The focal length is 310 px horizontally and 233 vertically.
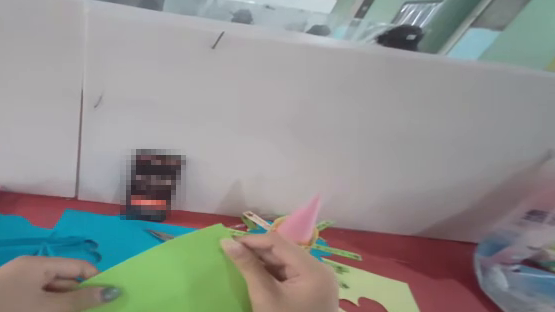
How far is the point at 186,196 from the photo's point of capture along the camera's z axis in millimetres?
565

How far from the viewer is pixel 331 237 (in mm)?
699

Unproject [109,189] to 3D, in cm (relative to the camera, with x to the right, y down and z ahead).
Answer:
(-28.5, 7.7, 50.4)

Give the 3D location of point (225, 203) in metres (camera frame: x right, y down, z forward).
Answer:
(-0.092, 0.120, 0.608)

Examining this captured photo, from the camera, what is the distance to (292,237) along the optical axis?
0.524 meters

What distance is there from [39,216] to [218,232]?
15.79 inches

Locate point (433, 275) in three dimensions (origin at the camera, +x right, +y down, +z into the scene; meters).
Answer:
(0.260, 0.289, 0.691)

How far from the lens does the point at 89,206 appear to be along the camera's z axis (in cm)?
50.8

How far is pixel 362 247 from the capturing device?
69.7 centimetres

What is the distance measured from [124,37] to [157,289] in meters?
0.381

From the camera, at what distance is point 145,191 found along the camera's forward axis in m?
0.519

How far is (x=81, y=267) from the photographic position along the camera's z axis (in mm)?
186

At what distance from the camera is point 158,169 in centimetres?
50.9

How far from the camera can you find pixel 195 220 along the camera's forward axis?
0.625 m
